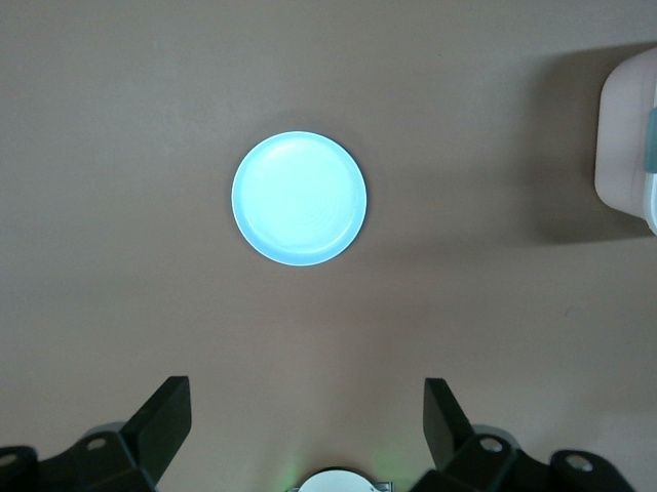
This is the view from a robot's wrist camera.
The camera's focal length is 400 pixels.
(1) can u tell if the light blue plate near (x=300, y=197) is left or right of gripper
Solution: left
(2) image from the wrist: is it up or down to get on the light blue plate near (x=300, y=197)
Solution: up
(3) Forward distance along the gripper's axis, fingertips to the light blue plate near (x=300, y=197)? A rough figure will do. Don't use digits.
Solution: four hundred five millimetres
